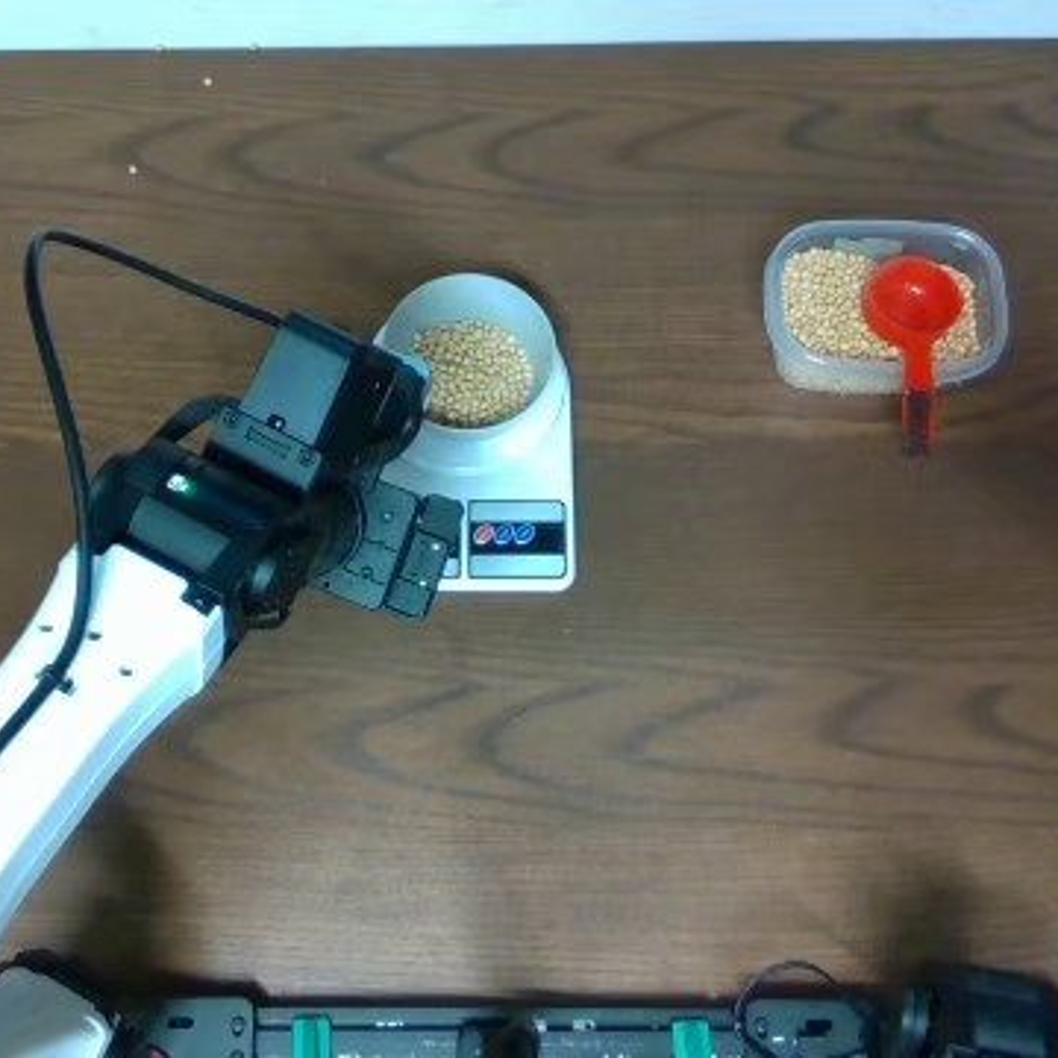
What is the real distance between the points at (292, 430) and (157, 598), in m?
0.108
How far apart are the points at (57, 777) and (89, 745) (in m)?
0.016
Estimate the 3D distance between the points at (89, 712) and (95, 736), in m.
0.008
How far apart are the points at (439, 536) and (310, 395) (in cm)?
16.5
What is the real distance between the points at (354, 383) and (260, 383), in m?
0.041
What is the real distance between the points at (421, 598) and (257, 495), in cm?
19.4
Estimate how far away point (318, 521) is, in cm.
60.8
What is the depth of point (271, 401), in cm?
56.9
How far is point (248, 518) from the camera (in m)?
0.519
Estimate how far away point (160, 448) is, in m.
0.536
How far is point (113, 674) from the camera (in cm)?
47.7
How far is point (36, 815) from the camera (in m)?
0.450
